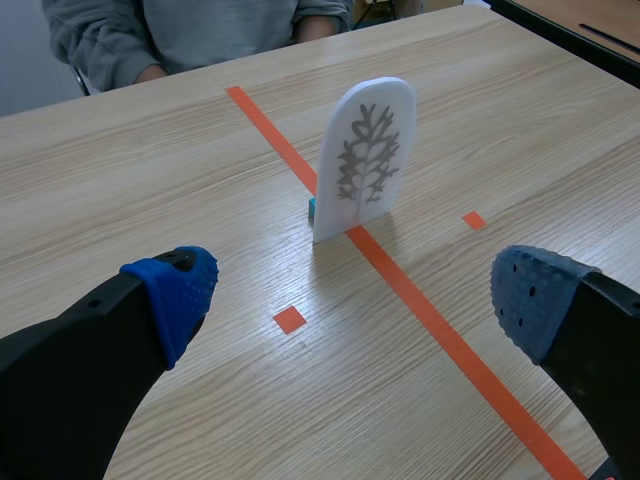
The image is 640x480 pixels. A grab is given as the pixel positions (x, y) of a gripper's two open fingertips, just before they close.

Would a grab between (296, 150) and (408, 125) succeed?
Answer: No

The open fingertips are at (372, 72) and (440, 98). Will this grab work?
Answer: No

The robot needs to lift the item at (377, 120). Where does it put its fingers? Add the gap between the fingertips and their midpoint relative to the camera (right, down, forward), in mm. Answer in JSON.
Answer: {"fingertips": [[316, 131], [423, 111]], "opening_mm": 84, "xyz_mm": [34, -90, 277]}

